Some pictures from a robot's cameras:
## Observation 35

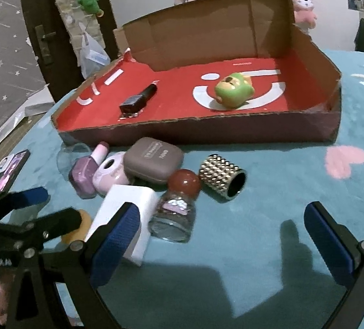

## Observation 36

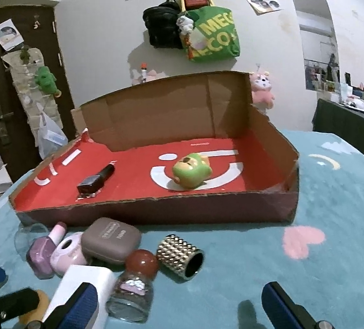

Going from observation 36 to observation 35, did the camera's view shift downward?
Yes.

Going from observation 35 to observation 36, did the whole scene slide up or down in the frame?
Down.

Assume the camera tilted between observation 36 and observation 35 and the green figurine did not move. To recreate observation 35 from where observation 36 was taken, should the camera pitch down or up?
Down.

